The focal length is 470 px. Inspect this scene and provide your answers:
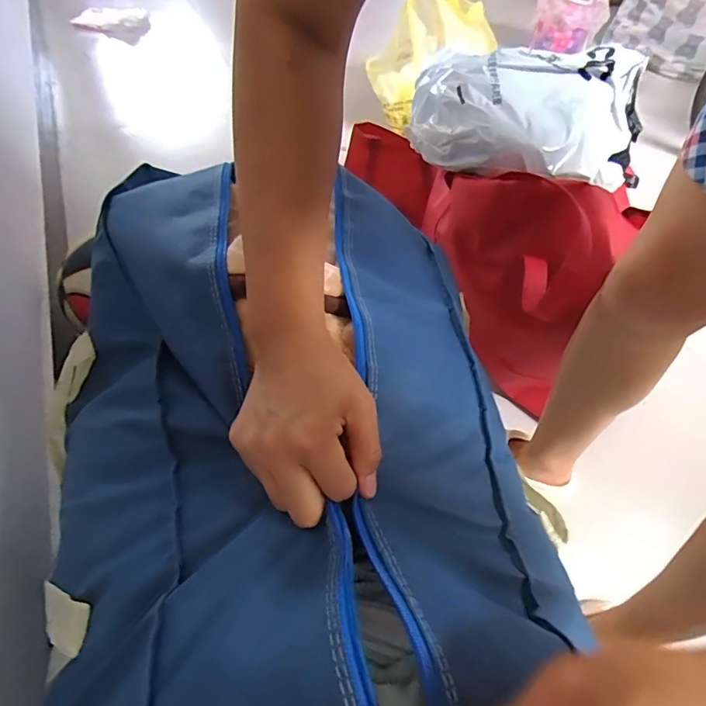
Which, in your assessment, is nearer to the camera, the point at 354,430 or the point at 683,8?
the point at 354,430

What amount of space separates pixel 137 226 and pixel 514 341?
1.960 feet

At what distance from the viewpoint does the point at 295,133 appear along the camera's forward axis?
0.288m

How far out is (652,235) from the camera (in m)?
0.438

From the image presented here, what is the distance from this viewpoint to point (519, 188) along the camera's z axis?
0.599m

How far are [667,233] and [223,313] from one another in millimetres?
388

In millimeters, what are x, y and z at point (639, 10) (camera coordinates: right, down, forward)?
(1121, -1339, 1854)

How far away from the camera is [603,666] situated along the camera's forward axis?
191 mm

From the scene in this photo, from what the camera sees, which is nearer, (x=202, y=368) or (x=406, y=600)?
(x=406, y=600)

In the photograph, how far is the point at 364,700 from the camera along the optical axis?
0.203 m

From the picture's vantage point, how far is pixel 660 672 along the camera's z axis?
0.183 m

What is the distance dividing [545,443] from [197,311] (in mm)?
552

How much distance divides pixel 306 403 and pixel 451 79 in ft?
1.904

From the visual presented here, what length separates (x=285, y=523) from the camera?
0.284m

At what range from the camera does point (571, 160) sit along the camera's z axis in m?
0.634

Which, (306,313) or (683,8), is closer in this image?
(306,313)

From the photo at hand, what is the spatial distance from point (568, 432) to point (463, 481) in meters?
0.378

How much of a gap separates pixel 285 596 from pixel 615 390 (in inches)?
18.88

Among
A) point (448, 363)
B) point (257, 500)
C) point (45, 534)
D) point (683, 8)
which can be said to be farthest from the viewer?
point (683, 8)

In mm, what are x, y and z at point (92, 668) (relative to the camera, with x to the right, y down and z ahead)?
(-147, 179, 269)

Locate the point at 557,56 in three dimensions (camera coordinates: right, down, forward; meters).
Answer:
(0.275, -0.399, 0.638)

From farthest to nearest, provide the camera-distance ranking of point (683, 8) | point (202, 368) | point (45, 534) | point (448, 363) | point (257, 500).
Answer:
point (683, 8) > point (45, 534) > point (448, 363) > point (202, 368) > point (257, 500)

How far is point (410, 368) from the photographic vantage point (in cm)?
35.7
